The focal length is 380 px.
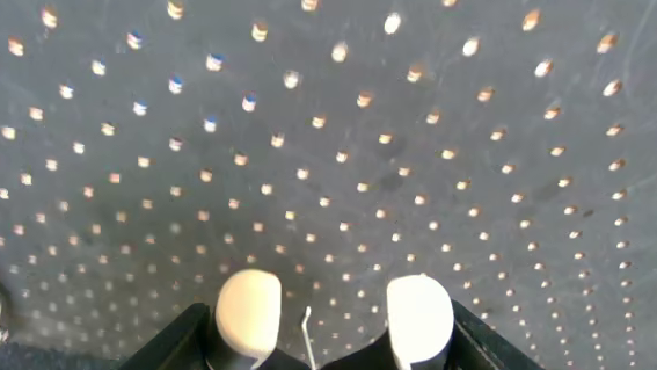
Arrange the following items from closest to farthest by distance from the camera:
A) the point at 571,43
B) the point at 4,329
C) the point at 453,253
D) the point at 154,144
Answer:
the point at 571,43 → the point at 154,144 → the point at 453,253 → the point at 4,329

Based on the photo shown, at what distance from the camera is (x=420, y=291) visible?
0.271 ft

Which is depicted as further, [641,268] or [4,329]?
[4,329]

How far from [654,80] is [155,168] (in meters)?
0.19

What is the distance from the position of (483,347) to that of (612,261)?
0.519ft

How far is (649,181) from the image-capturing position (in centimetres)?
15.7

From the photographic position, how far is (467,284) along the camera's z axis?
0.683 ft

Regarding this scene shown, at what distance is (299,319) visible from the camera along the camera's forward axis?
234 millimetres

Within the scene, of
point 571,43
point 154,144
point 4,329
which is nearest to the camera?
point 571,43

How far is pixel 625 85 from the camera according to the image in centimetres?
13.1

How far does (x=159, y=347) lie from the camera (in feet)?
0.27

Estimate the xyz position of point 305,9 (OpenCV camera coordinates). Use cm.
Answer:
(-0.7, -5.4, 11.7)

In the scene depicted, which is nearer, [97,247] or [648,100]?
[648,100]

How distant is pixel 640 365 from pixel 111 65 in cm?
36.2

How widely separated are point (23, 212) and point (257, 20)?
0.15 m

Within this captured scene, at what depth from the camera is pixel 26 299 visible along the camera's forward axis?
0.23m

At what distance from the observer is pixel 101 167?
15.6cm

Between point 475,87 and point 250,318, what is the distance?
0.349ft

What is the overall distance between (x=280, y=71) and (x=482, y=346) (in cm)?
10.0

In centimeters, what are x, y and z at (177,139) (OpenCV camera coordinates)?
(-5.9, -1.8, 14.6)

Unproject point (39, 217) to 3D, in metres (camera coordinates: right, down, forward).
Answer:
(-0.142, 0.016, 0.178)

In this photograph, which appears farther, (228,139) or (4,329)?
(4,329)

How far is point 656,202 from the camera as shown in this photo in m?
0.16
